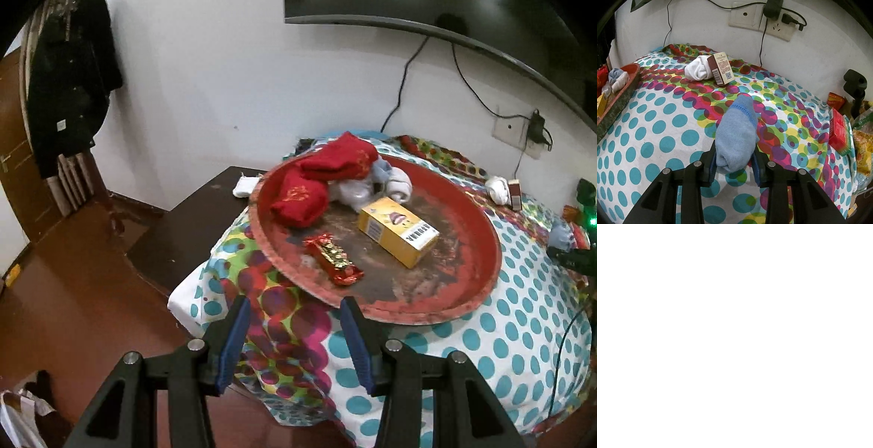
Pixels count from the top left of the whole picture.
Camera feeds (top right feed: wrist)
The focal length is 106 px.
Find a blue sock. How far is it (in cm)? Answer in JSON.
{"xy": [737, 130], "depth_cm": 8.1}
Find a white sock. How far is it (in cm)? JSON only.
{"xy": [698, 69], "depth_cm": 18.6}
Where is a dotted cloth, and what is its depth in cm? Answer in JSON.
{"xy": [654, 130], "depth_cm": 12.2}
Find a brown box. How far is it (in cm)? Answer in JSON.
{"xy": [722, 68], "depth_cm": 17.5}
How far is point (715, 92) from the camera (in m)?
0.190
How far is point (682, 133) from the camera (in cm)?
12.9
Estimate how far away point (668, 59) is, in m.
0.259
